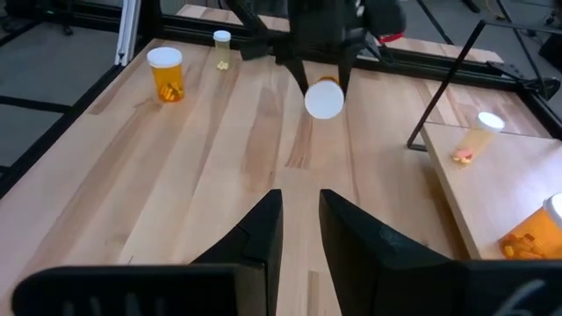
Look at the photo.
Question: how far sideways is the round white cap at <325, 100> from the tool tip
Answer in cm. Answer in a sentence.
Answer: Lining my fingers up with the round white cap at <325, 100> takes a sideways move of 4.2 centimetres right.

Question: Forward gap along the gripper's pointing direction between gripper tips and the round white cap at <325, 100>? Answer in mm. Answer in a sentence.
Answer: The forward distance from the fingertips along the gripper's pointing direction to the round white cap at <325, 100> is 239 millimetres.

